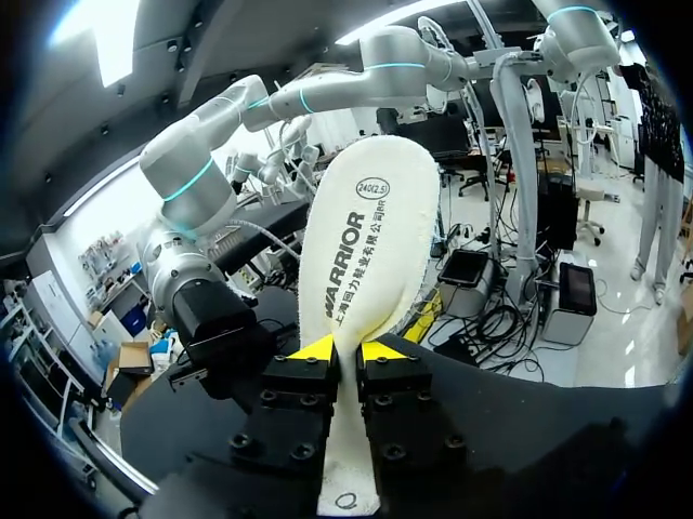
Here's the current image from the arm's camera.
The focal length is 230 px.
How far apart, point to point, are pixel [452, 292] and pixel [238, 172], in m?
Close to 1.291 m.
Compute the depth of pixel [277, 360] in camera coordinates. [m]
I'd estimate 0.087 m.
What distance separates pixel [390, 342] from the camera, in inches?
Around 12.7 in.
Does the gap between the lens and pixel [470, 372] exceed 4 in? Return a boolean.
True
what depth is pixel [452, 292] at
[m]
Estimated at 0.963 m.
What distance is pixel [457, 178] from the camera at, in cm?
Its depth is about 310.6 cm.
